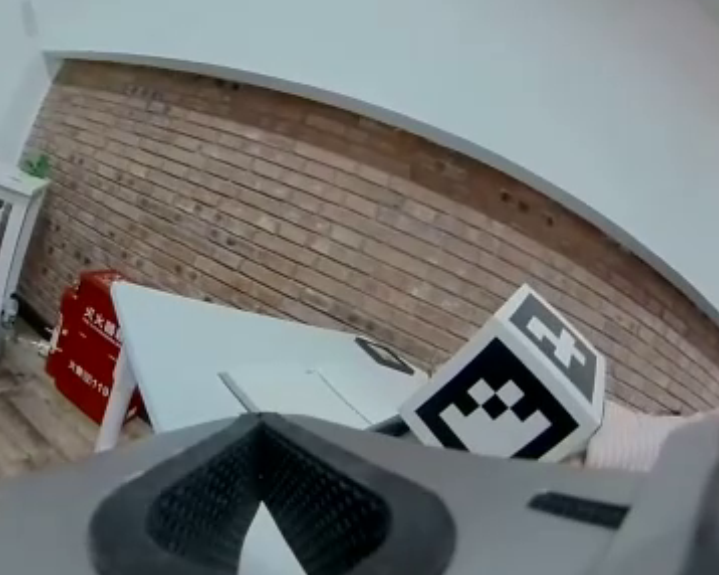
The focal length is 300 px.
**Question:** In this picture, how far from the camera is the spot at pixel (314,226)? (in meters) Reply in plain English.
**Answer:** The camera is separated from the spot at pixel (314,226) by 1.018 meters.

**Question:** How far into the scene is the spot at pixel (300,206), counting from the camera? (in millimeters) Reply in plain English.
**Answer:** The distance from the camera to the spot at pixel (300,206) is 1014 millimeters.

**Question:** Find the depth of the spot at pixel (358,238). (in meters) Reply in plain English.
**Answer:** Looking through the camera, the spot at pixel (358,238) is about 1.030 meters away.

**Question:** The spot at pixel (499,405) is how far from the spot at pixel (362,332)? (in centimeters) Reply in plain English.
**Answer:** Measured point to point, the spot at pixel (362,332) and the spot at pixel (499,405) are 91.4 centimeters apart.

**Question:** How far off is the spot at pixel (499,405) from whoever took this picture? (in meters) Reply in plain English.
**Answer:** The range from the camera to the spot at pixel (499,405) is 0.136 meters.

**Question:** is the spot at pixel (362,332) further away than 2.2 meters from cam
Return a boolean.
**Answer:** false

